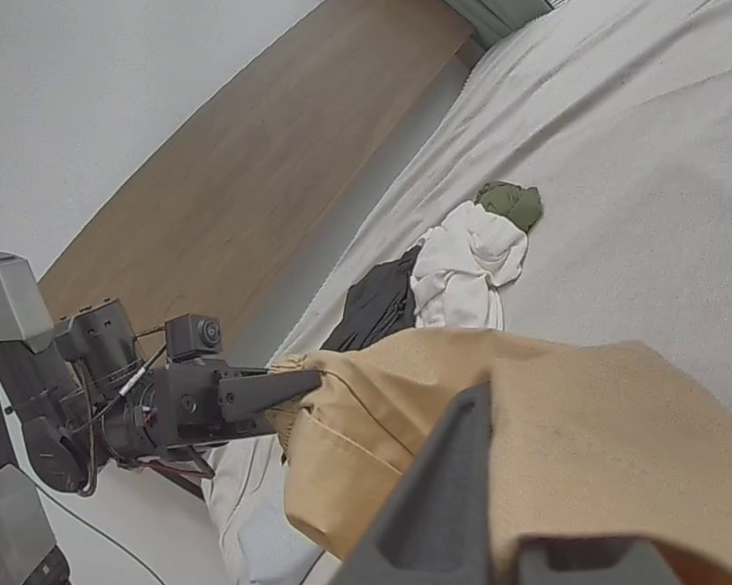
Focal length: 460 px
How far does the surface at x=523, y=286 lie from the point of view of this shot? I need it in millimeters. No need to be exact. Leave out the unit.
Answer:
494
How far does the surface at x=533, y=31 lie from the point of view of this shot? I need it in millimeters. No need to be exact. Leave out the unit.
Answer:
1060
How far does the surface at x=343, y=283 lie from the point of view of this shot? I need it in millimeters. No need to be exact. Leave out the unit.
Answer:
990
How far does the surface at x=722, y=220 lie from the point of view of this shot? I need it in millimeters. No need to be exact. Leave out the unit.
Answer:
295
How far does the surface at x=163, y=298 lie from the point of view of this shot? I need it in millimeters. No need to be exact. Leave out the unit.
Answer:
1024
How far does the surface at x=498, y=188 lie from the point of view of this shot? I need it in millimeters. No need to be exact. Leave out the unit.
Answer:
601
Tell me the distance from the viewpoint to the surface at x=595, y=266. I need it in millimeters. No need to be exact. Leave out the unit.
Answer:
409
